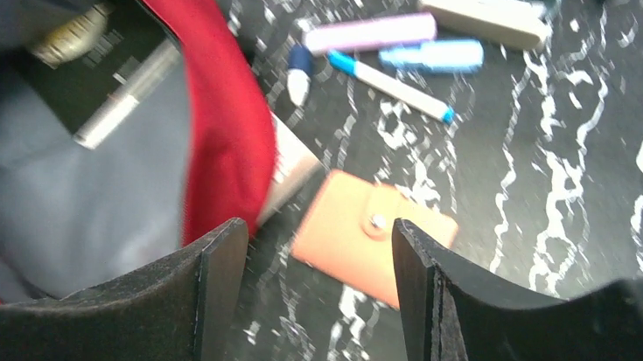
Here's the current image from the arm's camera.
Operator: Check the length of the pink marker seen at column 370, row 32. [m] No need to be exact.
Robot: I'd say 0.12 meters.
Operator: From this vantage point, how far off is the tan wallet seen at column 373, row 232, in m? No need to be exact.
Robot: Maybe 0.28 meters.
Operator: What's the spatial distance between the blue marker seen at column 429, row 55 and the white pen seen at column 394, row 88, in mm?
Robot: About 40 millimeters apart.
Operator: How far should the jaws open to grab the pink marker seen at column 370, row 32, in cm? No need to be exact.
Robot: 3 centimeters or so.
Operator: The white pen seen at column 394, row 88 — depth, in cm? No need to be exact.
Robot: The depth is 32 centimeters.
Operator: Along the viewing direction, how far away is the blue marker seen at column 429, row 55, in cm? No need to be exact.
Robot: It's about 32 centimeters away.
